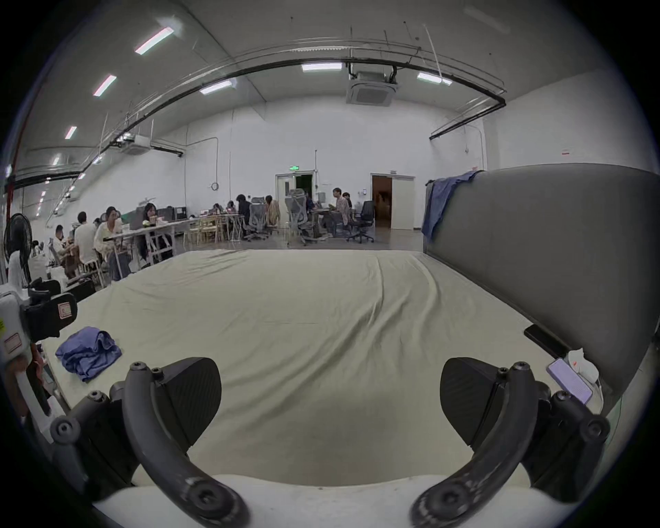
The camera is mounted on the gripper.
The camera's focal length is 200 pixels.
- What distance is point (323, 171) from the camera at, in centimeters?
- Approximately 656.2 cm.
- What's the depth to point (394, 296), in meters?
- Approximately 0.659 m.
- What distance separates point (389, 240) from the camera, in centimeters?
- Approximately 489.2 cm.
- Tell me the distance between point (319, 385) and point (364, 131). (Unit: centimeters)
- Approximately 776.1 cm.
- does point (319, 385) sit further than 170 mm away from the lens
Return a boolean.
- True
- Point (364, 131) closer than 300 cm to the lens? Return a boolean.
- False
